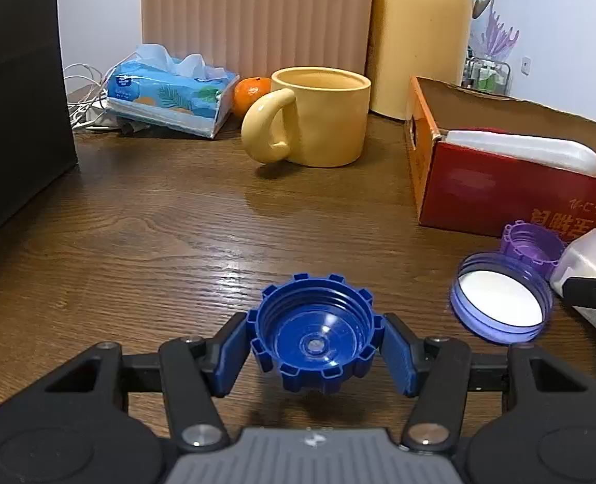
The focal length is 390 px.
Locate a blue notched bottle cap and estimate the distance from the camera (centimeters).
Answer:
(313, 327), 15.8 centimeters

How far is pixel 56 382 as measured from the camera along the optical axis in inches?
2.90

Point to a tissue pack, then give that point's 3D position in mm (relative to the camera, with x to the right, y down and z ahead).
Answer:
[168,94], at (-139, -154, 374)

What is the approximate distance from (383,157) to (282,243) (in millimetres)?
181

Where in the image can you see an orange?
[251, 91]

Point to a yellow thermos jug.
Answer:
(422,16)

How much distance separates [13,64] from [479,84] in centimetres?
207.2

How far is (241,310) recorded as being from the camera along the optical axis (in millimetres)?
216

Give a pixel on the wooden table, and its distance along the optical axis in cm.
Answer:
[137,244], 25.7 cm

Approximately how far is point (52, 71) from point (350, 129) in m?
0.290

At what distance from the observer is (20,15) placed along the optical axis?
0.216 metres

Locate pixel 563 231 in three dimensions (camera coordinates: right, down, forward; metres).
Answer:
(0.216, -0.006, 0.263)

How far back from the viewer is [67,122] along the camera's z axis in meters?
0.321

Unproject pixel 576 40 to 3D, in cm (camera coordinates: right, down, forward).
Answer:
(112.3, -81.3, 110.7)

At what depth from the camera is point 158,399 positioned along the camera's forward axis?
165mm

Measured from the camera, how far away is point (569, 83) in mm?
1196

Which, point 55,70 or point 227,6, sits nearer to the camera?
point 55,70

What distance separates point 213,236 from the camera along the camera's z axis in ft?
0.886

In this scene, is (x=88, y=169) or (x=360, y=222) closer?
(x=360, y=222)

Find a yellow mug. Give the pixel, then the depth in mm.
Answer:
[318,115], 329 mm

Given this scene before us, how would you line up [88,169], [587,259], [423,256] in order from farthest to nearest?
1. [88,169]
2. [423,256]
3. [587,259]

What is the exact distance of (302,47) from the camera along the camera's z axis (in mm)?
446

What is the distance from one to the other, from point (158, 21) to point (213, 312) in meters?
0.418
